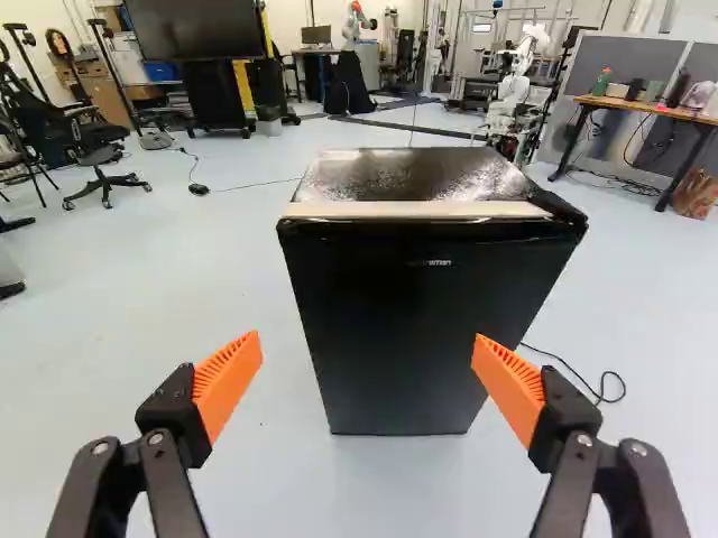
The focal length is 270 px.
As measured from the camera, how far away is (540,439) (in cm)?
11.3

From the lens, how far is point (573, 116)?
270.6cm

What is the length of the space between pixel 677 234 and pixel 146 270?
12.023 ft

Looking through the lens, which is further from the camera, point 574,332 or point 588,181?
point 588,181

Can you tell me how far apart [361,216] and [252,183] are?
8.818 feet

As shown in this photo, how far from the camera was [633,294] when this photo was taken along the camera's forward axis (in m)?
1.459

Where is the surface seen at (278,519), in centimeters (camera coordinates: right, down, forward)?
(-25.5, 67.5, 74.0)

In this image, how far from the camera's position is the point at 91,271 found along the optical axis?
1.593 m

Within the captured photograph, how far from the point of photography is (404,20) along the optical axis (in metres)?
6.720

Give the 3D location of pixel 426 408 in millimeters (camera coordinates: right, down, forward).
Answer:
(164, 375, 774)

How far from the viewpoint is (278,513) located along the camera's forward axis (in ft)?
2.464

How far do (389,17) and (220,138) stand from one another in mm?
5709

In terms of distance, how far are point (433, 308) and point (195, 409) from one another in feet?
1.433

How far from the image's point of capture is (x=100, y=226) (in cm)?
202.2

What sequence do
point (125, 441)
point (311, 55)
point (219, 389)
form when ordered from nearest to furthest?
point (219, 389)
point (125, 441)
point (311, 55)

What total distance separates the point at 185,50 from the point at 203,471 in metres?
4.396

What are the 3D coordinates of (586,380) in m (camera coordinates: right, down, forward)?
(0.876, 0.411, 1.074)

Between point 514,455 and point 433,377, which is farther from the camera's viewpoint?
point 514,455

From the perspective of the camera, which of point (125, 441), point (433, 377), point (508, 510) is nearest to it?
point (433, 377)

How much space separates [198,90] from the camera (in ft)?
12.037

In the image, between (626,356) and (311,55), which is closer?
(626,356)

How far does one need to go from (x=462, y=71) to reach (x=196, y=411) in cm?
905.4

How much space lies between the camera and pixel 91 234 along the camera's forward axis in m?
1.931
